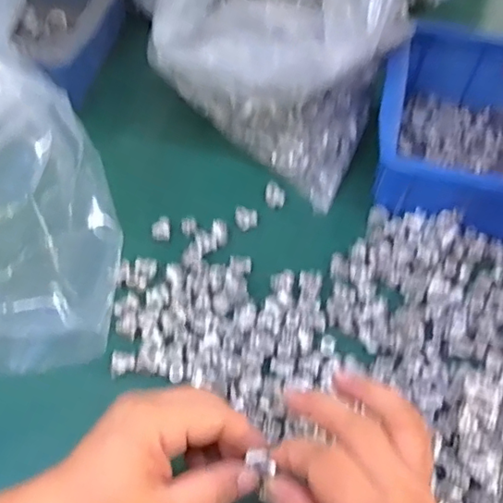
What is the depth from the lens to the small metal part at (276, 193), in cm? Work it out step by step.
Opposite edges: (273, 181), (273, 209)
True span parallel to the image plane ~ 2.3 cm
Span in the image = 209 - 181 = 28 px
Focal length ~ 560 px
Depth = focal length * true span / span in the image = 560 * 2.3 / 28 = 46.0 cm
